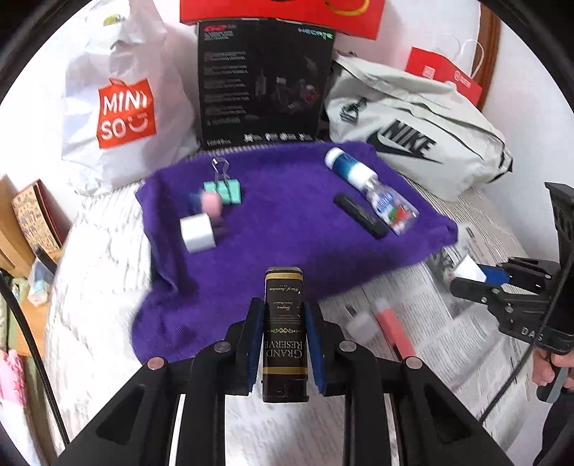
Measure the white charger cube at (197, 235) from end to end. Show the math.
True size ≈ 3.6 cm
Edges: (193, 215), (201, 251)
Size in pixels = √((201 − 193)² + (251 − 215)²) = 37 px
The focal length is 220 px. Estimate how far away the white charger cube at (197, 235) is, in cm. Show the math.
Depth = focal length × true size / size in pixels = 220 × 3.6 / 37 = 21.4 cm
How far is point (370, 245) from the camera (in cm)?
23.6
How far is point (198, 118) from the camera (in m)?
0.304
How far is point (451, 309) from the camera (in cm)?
19.6
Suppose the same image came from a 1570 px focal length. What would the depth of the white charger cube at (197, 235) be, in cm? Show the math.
Depth = focal length × true size / size in pixels = 1570 × 3.6 / 37 = 152.8 cm
